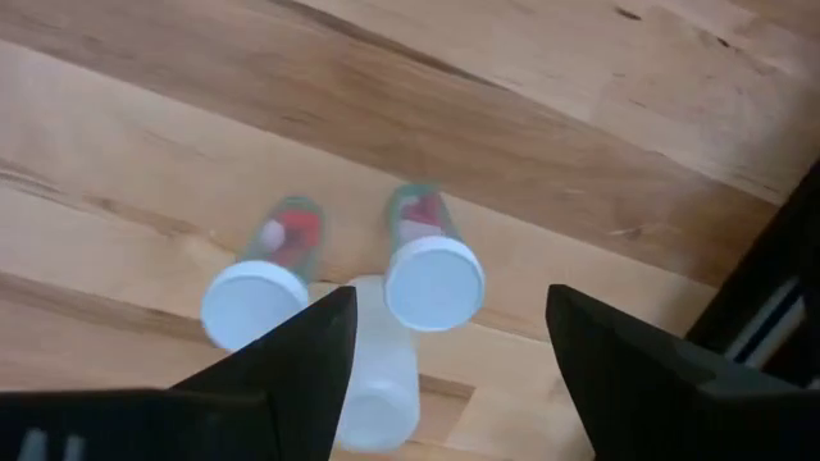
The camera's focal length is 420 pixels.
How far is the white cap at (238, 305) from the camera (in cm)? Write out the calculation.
Physical span ≈ 2.5 cm
Edges: (205, 328), (289, 271)
Span in the image = sqrt((289 - 205)^2 + (328 - 271)^2) = 102 px
Distance = focal length * physical span / span in the image = 420 * 2.5 / 102 = 10.3 cm
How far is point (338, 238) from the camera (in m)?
0.16
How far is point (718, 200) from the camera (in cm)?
15.8
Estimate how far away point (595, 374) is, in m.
0.08
